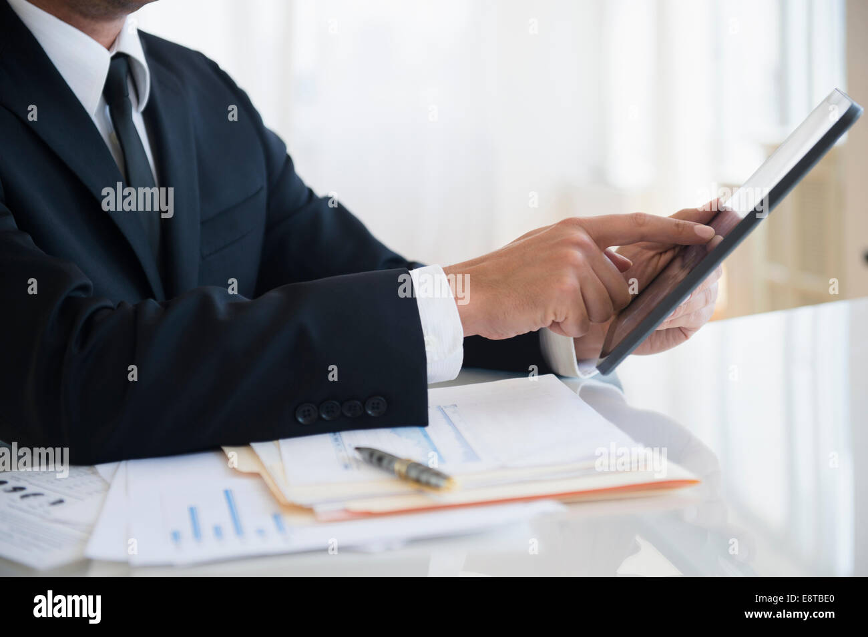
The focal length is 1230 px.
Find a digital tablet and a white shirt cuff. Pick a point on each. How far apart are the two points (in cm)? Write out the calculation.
Digital tablet: pixel (729, 226), depth ≈ 92.5 cm
White shirt cuff: pixel (439, 323), depth ≈ 93.4 cm
Difference across the image ≈ 23.1 cm
Depth difference = 93.4 - 92.5 = 0.9 cm
Total distance = √(difference across the image² + depth difference²) = √(23.1² + 0.9²) = 23.1 cm
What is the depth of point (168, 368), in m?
0.876
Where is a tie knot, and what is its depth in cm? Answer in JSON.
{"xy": [117, 81], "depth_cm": 117.9}
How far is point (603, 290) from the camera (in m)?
0.961
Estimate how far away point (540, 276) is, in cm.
95.1
